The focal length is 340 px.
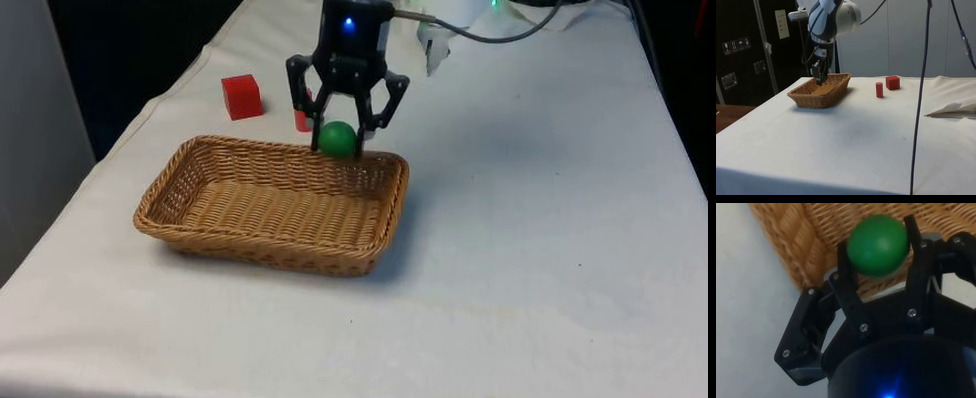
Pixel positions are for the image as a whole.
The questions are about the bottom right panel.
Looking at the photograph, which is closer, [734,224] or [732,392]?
[734,224]

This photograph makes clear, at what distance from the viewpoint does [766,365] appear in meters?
0.414

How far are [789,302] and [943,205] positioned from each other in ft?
0.617

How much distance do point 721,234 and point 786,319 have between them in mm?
113

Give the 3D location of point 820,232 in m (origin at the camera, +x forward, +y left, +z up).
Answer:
(0.333, 0.025, 0.066)

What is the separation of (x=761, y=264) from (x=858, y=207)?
0.117 meters

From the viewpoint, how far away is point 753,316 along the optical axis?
0.383 m

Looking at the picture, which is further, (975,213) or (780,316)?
(780,316)

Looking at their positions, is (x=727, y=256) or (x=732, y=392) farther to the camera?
(x=732, y=392)

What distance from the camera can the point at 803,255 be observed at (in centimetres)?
30.5

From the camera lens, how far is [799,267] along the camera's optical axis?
29.4 centimetres

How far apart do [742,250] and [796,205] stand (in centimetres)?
7.9

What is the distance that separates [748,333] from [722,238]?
11.4 cm

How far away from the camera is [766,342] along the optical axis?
1.309ft

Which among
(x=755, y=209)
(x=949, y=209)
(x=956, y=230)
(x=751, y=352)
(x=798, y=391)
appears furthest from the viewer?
(x=798, y=391)

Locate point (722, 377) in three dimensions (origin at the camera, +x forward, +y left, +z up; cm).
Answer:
(41.8, 15.0, -9.3)

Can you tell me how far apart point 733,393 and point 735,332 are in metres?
0.090

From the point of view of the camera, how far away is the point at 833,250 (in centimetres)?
34.2

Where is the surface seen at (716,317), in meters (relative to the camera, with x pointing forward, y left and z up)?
(0.381, 0.144, -0.019)

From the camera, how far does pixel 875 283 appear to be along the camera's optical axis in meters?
0.293

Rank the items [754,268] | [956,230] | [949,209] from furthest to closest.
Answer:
[754,268], [949,209], [956,230]

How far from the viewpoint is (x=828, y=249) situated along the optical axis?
0.342 m

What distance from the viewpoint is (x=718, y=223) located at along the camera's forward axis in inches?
13.19
